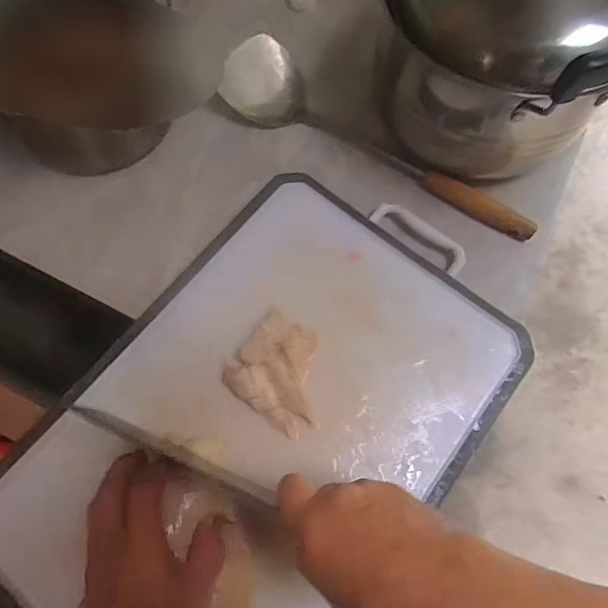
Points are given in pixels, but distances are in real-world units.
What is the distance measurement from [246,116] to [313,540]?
0.430 m

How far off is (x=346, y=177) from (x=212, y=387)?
0.259 m

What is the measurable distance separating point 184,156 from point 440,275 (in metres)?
0.298

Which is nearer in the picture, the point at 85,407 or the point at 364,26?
the point at 85,407

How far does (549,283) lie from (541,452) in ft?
1.440

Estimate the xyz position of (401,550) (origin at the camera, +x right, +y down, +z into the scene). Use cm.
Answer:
(5.1, 13.0, 24.8)

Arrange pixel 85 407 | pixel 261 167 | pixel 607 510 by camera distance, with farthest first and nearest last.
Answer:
pixel 607 510, pixel 261 167, pixel 85 407

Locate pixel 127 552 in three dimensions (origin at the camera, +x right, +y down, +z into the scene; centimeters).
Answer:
(-10.9, 15.4, 29.3)

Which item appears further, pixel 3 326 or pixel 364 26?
pixel 3 326

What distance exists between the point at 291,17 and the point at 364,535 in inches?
22.98

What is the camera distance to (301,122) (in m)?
0.542

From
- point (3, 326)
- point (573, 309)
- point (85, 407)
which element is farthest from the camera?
point (573, 309)

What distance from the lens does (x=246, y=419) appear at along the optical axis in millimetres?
394

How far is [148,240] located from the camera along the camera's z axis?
1.564ft

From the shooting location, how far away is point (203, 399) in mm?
402

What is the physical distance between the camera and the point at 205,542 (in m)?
0.328

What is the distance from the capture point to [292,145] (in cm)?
52.3

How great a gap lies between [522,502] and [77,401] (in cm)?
104.4

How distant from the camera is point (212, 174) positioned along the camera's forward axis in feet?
1.664

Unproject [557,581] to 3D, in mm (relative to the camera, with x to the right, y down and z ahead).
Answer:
(135, 148, 251)

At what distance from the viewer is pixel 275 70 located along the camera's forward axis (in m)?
0.518

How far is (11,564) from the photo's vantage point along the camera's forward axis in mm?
353

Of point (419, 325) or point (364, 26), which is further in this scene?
point (364, 26)
